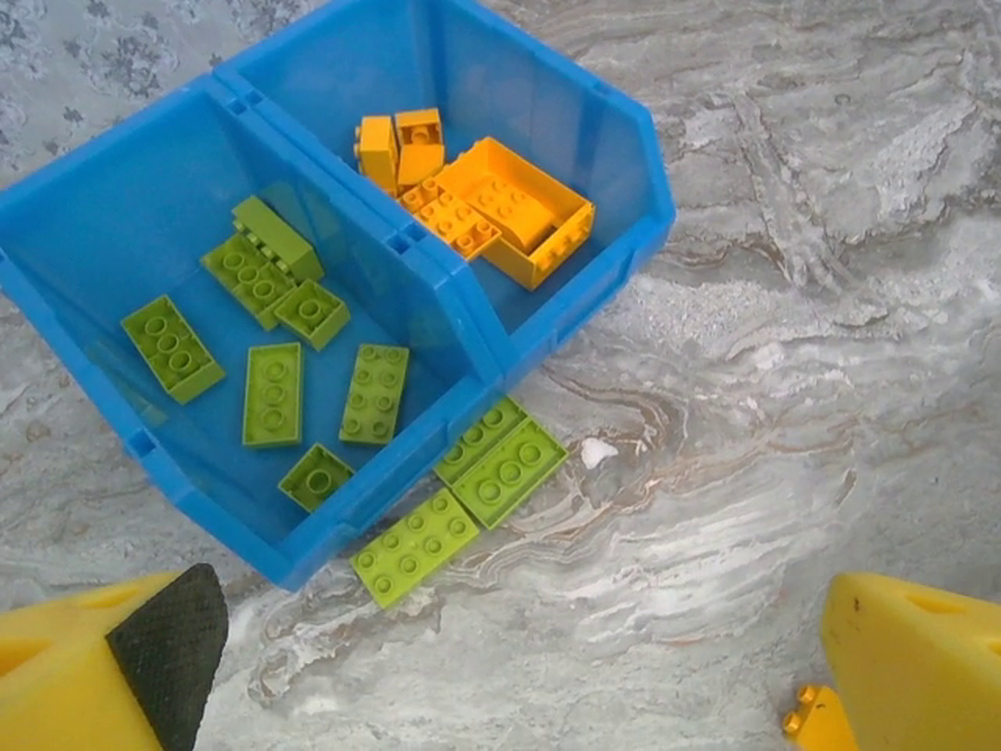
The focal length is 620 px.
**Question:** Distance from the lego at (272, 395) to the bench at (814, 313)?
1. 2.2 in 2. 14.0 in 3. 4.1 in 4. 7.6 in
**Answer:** 2

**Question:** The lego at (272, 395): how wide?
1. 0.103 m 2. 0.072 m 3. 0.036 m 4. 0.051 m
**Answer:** 3

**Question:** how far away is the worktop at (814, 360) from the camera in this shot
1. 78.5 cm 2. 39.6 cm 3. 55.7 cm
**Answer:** 2

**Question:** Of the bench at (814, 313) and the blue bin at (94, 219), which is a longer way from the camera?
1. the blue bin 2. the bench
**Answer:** 2

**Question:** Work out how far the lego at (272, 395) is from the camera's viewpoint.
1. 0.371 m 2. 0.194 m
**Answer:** 1

